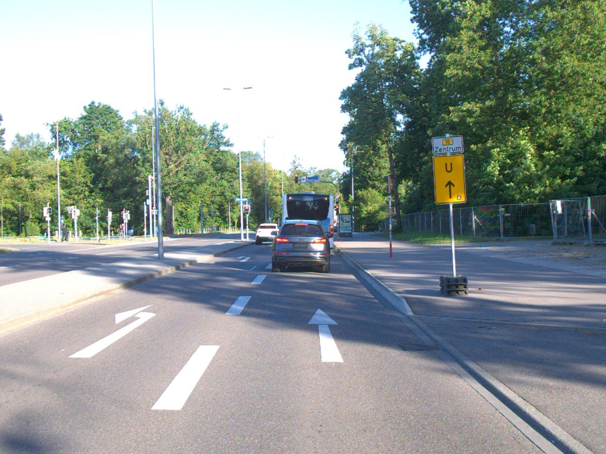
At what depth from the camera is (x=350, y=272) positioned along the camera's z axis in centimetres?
2183

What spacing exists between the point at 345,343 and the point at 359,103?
5990 centimetres

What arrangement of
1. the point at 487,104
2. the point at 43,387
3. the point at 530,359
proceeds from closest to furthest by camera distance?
the point at 43,387
the point at 530,359
the point at 487,104

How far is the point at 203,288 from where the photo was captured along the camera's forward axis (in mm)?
16039

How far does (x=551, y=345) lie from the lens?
8.46m

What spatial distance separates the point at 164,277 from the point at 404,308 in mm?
8240

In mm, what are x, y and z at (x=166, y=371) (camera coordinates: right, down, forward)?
(-1422, 1440, 7074)

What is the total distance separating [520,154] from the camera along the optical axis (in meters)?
41.5

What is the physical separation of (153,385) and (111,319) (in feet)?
15.3

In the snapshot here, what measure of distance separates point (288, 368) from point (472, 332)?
11.5 feet

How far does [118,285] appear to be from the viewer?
15318 millimetres

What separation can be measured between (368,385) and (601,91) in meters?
39.0

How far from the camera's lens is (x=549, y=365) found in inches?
286

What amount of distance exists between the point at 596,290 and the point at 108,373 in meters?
9.31

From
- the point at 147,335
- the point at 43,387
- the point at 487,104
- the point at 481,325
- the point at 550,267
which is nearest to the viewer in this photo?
the point at 43,387

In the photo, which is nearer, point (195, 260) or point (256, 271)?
point (256, 271)

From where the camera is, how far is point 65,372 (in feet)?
22.8

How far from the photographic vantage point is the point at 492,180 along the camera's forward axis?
42090 millimetres

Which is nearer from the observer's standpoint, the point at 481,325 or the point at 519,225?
the point at 481,325

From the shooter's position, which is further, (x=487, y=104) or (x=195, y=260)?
(x=487, y=104)

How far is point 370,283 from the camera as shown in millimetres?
17751

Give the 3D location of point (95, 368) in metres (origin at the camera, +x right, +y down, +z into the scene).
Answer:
(-2.20, 1.43, 7.20)

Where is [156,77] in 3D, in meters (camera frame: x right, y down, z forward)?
(-5.64, -5.51, 26.26)
